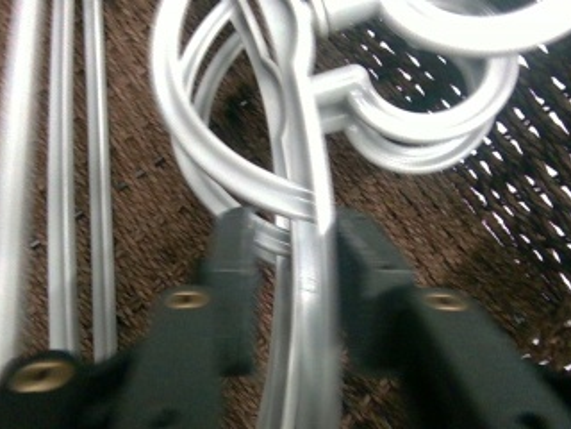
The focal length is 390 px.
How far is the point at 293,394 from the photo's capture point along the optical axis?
3.61 inches

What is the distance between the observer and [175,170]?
0.20 meters

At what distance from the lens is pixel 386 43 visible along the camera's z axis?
206 mm

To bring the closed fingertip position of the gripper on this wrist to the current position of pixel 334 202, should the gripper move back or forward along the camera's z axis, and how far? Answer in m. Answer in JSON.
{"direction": "forward", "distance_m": 0.096}

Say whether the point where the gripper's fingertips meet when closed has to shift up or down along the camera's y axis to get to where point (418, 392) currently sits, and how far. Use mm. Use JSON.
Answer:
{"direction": "down", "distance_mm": 24}

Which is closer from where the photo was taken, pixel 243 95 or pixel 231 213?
pixel 231 213

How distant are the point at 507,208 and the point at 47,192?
23.1cm

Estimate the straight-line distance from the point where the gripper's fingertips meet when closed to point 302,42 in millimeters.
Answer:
57

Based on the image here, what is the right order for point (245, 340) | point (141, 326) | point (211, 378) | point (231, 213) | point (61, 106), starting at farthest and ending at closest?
point (61, 106)
point (141, 326)
point (231, 213)
point (245, 340)
point (211, 378)

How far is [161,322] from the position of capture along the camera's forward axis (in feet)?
0.21

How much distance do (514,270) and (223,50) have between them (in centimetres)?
18.5

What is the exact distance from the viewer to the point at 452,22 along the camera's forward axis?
0.363 ft

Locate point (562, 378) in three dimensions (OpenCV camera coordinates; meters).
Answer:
(0.043, 0.025, 0.063)

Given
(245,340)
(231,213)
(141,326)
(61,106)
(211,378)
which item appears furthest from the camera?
(61,106)

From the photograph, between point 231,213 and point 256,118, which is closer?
point 231,213

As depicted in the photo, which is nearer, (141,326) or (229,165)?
(229,165)

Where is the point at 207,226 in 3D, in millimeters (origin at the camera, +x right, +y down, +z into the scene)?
(-40, 6, 194)

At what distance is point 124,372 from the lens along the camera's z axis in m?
0.06

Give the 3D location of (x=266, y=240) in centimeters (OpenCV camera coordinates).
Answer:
(-0.5, 0.7, 10.3)

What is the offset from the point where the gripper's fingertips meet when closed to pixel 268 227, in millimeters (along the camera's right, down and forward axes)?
(-6, -3, -10)

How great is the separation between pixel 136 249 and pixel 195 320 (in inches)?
5.30

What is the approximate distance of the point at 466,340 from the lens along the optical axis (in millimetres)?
63

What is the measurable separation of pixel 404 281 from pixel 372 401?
12.9 centimetres

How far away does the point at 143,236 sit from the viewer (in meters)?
0.19

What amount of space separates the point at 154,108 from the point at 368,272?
171mm

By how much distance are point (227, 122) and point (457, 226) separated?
13.6 centimetres

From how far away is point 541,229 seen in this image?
0.19 meters
